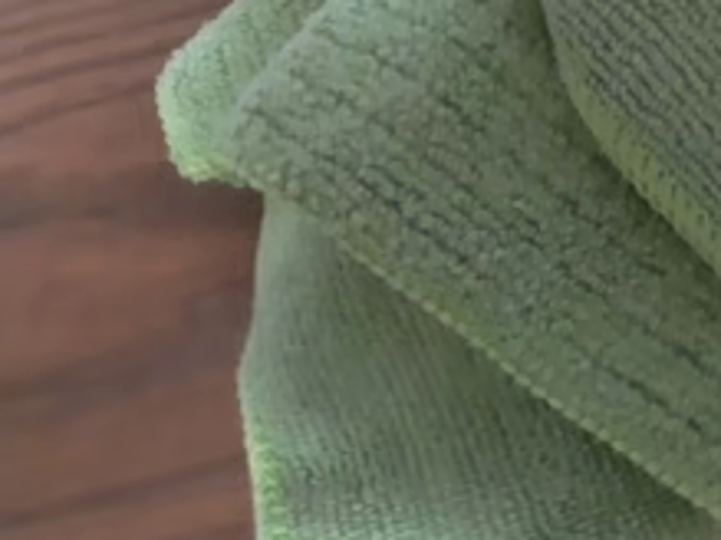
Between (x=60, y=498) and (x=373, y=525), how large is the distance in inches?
3.85

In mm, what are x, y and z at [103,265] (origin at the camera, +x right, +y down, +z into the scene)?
(-54, -1, 235)

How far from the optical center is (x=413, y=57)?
0.149 meters

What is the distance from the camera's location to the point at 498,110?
146mm

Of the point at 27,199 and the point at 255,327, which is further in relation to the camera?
the point at 27,199

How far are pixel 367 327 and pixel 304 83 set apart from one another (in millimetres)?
38

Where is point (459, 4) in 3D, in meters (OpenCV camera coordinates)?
(0.014, -0.038, 0.149)

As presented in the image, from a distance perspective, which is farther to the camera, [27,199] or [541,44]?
[27,199]

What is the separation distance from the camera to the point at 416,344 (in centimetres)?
16.0

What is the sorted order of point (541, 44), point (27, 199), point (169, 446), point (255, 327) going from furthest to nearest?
point (27, 199), point (169, 446), point (255, 327), point (541, 44)

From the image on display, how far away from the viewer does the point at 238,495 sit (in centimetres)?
21.7

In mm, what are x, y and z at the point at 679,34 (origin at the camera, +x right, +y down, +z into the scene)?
(43, -32, 139)

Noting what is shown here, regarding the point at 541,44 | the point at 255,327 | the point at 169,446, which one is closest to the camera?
the point at 541,44

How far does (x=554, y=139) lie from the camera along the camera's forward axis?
0.145 meters

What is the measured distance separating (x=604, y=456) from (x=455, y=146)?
0.047 meters

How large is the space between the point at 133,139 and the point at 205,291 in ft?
0.127

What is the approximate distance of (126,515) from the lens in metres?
0.225

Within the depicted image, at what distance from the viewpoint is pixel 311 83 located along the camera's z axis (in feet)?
0.502

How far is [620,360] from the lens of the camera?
142mm

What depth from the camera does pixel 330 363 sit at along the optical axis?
0.548 ft

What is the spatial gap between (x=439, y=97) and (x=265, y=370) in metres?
0.054

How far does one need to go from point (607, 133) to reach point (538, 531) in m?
0.056
